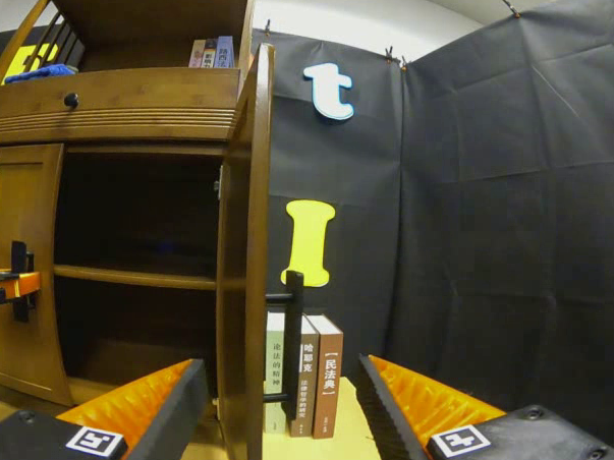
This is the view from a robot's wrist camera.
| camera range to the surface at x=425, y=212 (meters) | 1.07 |
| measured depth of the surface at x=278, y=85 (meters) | 1.07 |
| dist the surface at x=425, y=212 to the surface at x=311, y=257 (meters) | 0.43 |
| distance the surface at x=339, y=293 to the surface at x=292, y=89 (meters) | 0.85 |
